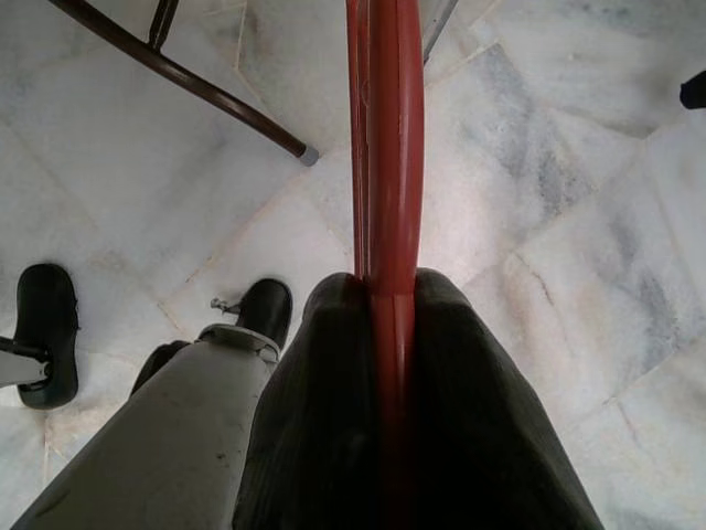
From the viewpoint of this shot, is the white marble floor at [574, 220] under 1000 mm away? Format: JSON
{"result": true}
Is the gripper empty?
No, it is holding a red object.
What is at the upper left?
It is a brown tubular leg with a grey tip, like part of a piece of furniture.
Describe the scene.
The camera looks down at a pale marble floor with grey and tan veining. Two dark gripper fingers hold a smooth red object that extends toward the top of the picture. A brown tubular leg with a grey tip is at the upper left, and pale posts with black feet are at the lower left.
